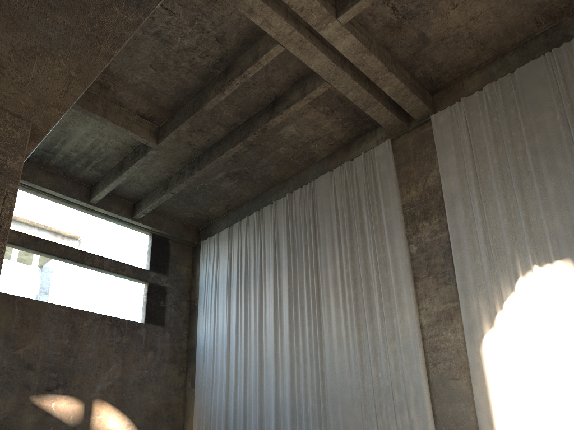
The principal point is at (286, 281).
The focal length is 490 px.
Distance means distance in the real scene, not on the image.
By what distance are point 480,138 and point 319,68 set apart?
143 inches

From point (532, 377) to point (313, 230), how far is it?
656cm

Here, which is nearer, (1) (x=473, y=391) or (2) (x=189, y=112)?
(1) (x=473, y=391)

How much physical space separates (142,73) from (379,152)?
577 centimetres

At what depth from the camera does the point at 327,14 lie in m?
8.92

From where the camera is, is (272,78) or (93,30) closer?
(93,30)

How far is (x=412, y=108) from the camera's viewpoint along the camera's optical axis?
1126 cm

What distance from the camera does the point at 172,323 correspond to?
1597 centimetres

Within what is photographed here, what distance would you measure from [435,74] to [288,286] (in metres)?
6.19

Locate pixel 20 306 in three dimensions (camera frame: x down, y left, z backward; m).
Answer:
(0.65, 6.89, -12.74)

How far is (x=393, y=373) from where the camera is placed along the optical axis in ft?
33.5

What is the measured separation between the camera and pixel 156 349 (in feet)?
50.1

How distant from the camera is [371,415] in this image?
1041cm

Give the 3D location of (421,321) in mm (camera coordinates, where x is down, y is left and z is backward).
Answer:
(840, -2821, -10307)

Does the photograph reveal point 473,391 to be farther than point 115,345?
No

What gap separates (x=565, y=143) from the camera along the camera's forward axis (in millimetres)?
8957

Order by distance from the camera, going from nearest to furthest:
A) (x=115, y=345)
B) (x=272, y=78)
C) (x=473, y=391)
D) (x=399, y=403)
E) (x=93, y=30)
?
(x=93, y=30) → (x=473, y=391) → (x=399, y=403) → (x=272, y=78) → (x=115, y=345)

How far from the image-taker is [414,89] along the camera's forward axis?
10920mm

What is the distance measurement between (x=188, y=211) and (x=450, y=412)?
34.8 ft

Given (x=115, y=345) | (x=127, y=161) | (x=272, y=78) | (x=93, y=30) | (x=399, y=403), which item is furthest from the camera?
(x=115, y=345)

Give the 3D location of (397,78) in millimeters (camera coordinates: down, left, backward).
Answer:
(-4294, -2322, -10387)

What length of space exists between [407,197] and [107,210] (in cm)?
902

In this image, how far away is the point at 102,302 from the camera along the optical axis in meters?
39.7
